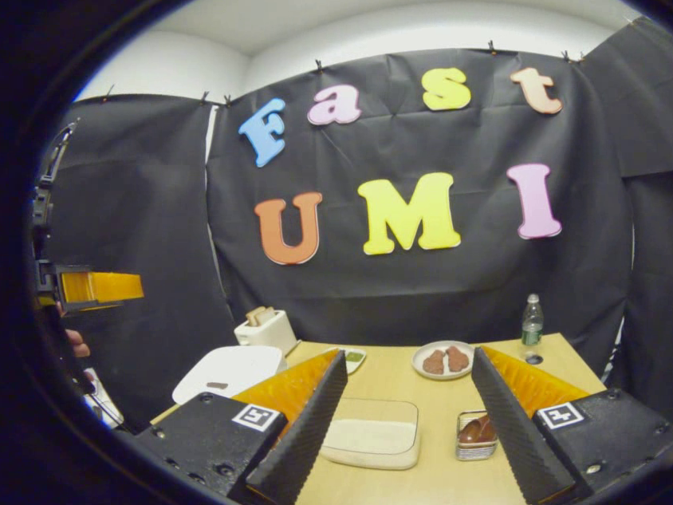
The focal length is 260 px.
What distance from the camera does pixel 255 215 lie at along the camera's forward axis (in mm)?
1100

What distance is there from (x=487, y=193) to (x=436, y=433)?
858 mm

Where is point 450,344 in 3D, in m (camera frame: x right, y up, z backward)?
(0.352, -0.344, -0.720)

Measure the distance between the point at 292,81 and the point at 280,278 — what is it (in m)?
1.06

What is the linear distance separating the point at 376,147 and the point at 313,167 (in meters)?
0.27

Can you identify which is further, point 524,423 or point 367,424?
point 367,424

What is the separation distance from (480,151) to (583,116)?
554mm

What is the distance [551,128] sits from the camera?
0.61 meters

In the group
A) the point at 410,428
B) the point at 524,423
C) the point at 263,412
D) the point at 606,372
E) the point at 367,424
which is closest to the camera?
the point at 524,423

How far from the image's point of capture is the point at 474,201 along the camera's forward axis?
791 mm

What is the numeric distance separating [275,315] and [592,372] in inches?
41.95

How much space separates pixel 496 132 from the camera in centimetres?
72.3

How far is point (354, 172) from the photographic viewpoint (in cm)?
95.3

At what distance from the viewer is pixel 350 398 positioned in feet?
1.90

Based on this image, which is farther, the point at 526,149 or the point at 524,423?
the point at 526,149

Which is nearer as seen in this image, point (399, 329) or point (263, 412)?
point (263, 412)

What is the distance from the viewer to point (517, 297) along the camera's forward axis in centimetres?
73.6

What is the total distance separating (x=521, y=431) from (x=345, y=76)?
4.315ft

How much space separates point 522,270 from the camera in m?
0.72

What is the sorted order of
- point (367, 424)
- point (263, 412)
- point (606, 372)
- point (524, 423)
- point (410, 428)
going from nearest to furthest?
point (524, 423)
point (263, 412)
point (410, 428)
point (367, 424)
point (606, 372)

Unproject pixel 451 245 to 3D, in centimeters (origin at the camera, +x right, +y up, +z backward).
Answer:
(40.4, 3.0, -83.6)

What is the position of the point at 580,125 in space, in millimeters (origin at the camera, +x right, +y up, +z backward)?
(907, 607, -533)

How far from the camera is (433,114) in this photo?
81.7cm
